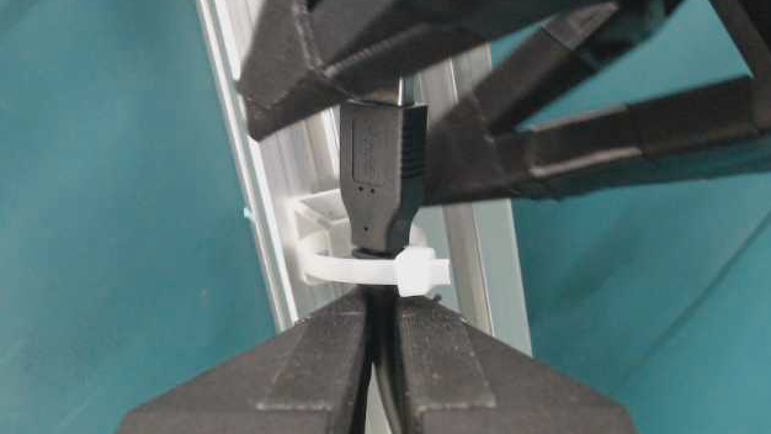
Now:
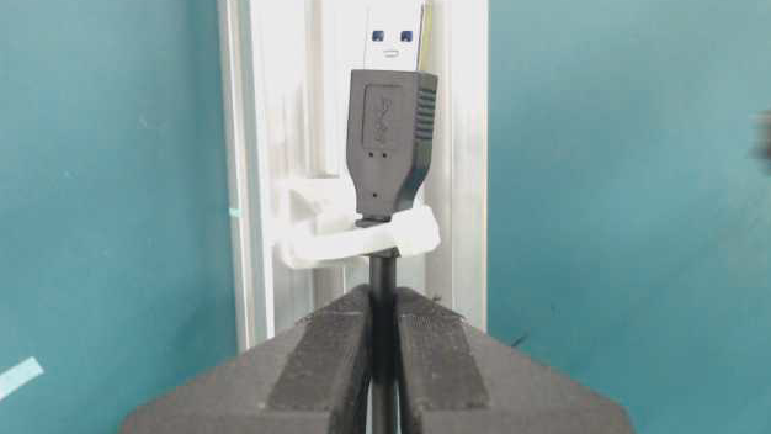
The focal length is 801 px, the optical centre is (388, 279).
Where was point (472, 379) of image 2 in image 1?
on the gripper
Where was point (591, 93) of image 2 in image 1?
out of view
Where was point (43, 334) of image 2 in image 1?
out of view
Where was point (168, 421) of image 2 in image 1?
on the gripper
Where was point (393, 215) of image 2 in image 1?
moved
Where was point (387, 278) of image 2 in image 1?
moved
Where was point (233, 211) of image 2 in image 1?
moved
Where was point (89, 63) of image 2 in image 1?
out of view
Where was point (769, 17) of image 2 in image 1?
out of view
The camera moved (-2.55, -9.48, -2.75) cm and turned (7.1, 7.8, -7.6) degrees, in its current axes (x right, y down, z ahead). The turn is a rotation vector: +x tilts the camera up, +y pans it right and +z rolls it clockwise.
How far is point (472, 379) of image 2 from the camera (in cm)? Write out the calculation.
In image 1: it moves with the camera, so can't triangulate
Depth by eye ≈ 9.8 cm
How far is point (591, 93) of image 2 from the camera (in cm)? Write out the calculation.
In image 1: out of view, so can't triangulate
Depth by eye ≈ 24.5 cm
